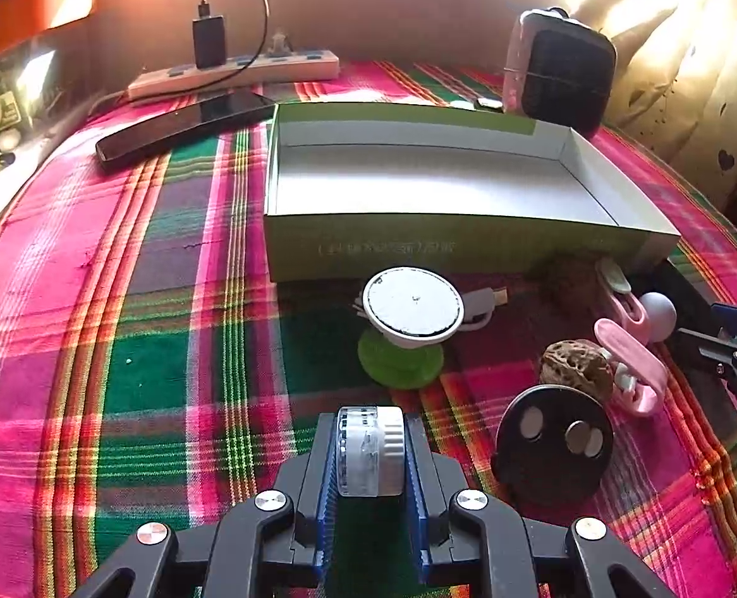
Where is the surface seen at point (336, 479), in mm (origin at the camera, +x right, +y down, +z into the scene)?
(-9, 49, 97)

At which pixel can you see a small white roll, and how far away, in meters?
(370,458), 0.098 meters

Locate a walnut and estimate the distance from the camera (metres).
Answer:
[576, 367], 0.124 metres

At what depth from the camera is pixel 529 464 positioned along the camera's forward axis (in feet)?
0.36

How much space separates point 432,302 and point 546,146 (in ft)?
0.81

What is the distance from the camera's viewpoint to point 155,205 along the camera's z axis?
0.700ft

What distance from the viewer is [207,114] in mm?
293

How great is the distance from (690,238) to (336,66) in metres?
0.42

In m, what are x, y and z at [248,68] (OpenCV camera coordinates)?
(-0.139, -0.271, 0.382)

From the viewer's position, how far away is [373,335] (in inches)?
5.89

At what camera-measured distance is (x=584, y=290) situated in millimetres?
163

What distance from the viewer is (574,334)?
0.553ft

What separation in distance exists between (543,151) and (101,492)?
36.8 centimetres

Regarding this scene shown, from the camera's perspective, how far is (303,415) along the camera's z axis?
0.13 m

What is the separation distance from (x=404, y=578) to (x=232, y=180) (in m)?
0.24

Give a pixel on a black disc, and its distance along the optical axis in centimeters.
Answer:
(555, 446), 11.1 centimeters

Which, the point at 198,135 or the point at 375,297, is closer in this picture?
the point at 375,297

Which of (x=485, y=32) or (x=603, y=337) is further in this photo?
(x=485, y=32)

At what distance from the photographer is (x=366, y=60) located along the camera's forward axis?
51.8cm

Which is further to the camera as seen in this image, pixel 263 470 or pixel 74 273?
pixel 74 273
